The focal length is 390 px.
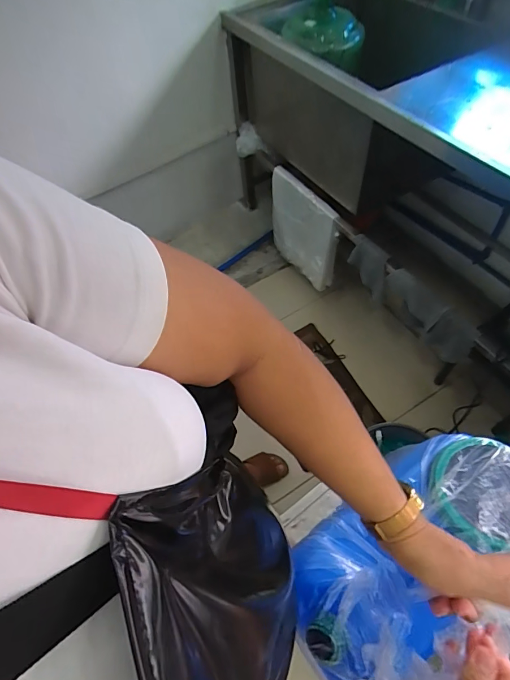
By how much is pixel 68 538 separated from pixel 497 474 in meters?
0.457

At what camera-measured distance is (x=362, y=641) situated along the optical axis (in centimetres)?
36.8

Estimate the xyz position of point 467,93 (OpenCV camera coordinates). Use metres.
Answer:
(0.558, -0.646, 1.018)

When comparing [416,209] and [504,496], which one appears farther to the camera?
[416,209]

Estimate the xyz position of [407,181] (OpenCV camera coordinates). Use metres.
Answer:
(0.485, -0.501, 1.232)

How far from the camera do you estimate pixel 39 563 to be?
0.144 m

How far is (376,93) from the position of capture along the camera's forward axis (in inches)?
36.71

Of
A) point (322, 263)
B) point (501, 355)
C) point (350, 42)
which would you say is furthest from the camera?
point (322, 263)

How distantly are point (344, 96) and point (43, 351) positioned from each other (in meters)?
1.058

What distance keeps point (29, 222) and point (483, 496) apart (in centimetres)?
48.5

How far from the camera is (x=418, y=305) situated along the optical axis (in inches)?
44.07

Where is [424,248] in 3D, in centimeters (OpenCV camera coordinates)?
(70.6, -38.0, 161.5)

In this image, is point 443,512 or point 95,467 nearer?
point 95,467

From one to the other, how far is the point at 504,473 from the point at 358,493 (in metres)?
0.220

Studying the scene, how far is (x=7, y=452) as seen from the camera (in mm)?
140

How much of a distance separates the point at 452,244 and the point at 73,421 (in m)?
1.726

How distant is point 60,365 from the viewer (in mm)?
161

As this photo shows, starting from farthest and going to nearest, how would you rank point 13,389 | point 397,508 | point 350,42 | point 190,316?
point 350,42
point 397,508
point 190,316
point 13,389

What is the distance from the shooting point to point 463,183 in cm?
130.5

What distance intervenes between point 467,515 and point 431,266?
142.1 centimetres

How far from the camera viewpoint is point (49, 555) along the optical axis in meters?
0.147

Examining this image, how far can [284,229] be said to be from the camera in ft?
4.937

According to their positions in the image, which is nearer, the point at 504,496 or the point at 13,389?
the point at 13,389
